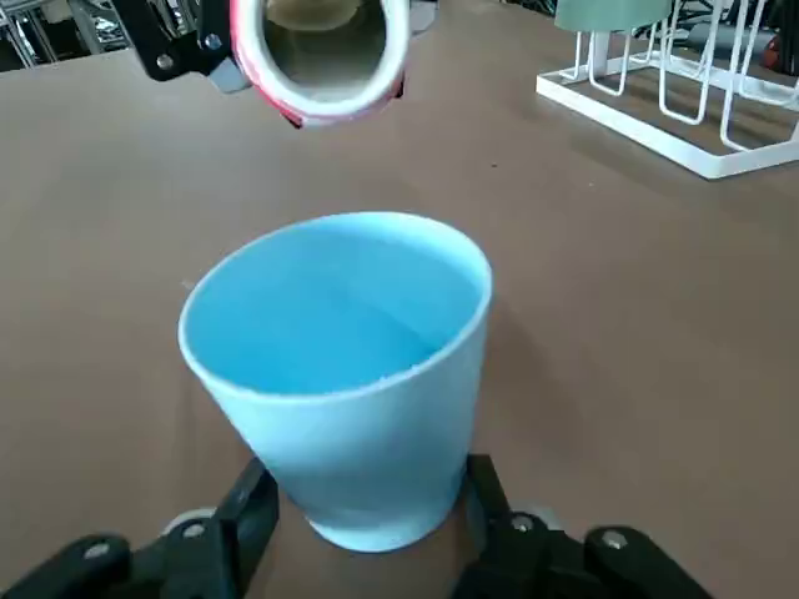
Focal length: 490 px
Question: What's the minimum gripper opening that fits around the fragile blue ceramic cup?
(a) 0.134 meters
(b) 0.070 meters
Answer: b

Question: Estimate depth: the fragile blue ceramic cup.
(a) 0.173 meters
(b) 0.101 meters
(c) 0.299 meters
Answer: a

